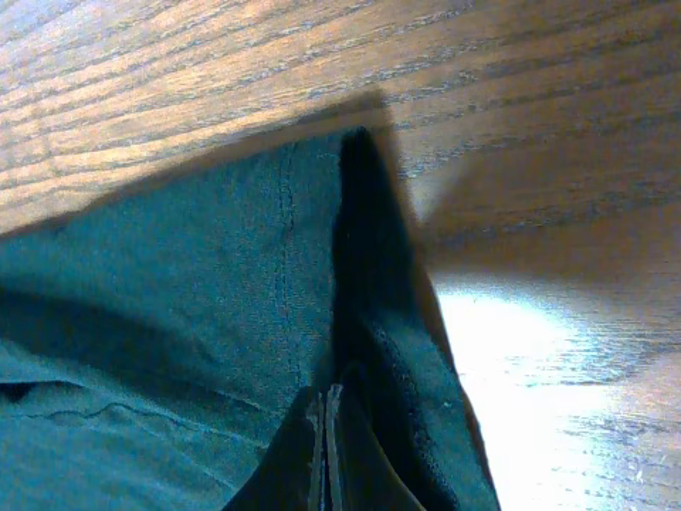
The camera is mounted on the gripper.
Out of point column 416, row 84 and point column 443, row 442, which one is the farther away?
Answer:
point column 443, row 442
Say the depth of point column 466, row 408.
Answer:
Its depth is about 0.119 m.
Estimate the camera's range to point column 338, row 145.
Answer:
Point column 338, row 145 sits about 0.108 m away.
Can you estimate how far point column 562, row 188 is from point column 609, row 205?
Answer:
About 0.009 m apart.
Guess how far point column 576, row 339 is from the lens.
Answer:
0.103 m from the camera.
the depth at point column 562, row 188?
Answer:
Looks like 0.094 m.
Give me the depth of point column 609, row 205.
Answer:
The camera is 0.092 m from point column 609, row 205.
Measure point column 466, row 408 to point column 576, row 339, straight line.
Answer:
Looks like 0.033 m.
